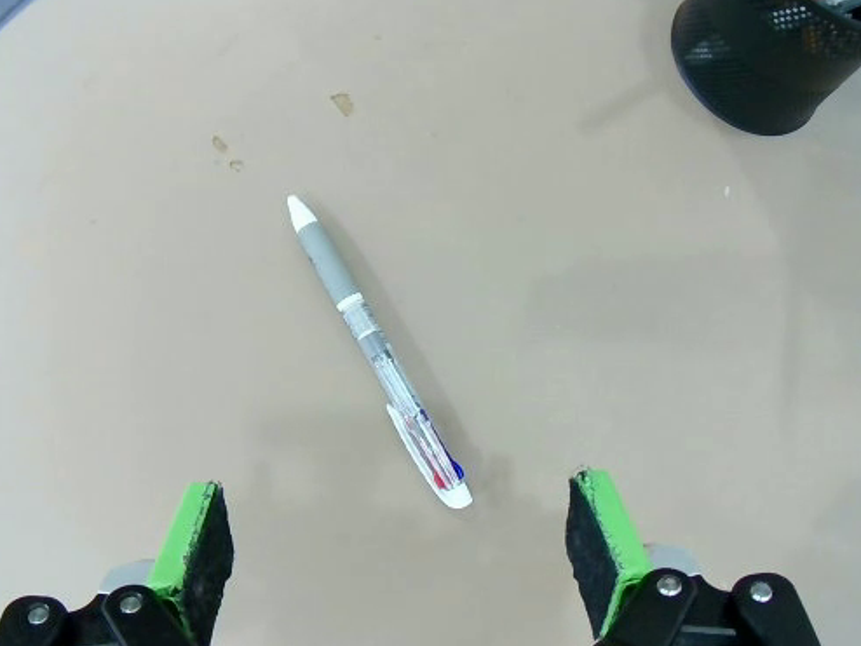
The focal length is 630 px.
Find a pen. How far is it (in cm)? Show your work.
Pixel: (379, 350)
Opposite edges: (287, 200), (462, 507)
Apparent size = √((462 - 287)² + (507 - 200)²) = 353 px
Real size ≈ 14.1 cm
Distance = focal length × real size / apparent size = 630 × 14.1 / 353 = 25.2 cm
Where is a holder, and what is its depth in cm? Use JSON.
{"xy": [788, 26], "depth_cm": 16.4}
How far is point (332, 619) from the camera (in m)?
0.24
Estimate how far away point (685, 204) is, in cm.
23.9
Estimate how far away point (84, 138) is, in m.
0.28
